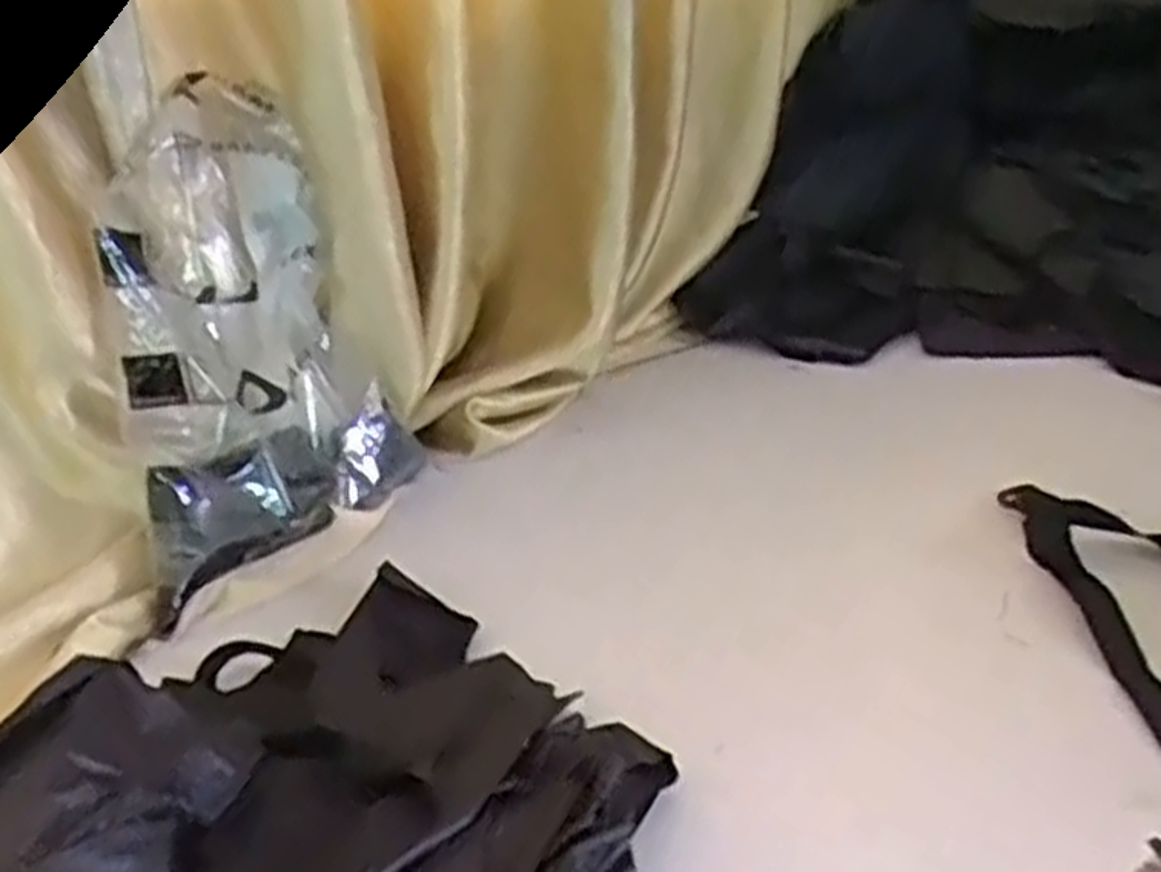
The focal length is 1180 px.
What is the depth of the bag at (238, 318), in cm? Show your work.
Edge pixels: (192, 71), (269, 555)
Real size ≈ 37.8 cm
Size in the image = sqrt((269 - 192)^2 + (555 - 71)^2) = 490 px
Depth = focal length * real size / size in the image = 1180 * 37.8 / 490 = 91.0 cm
